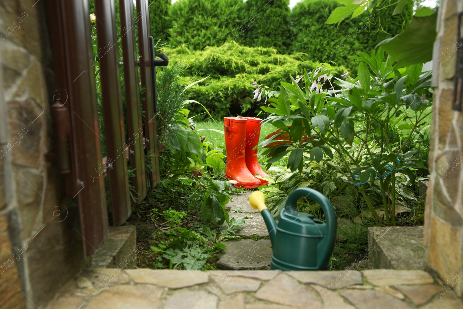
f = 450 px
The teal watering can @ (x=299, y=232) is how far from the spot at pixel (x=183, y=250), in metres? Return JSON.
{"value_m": 0.73}
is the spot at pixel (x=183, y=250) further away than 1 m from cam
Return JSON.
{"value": true}
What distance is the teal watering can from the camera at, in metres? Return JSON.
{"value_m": 1.95}
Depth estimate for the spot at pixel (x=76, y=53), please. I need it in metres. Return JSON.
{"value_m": 1.69}
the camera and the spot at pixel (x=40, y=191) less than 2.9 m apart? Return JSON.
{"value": true}
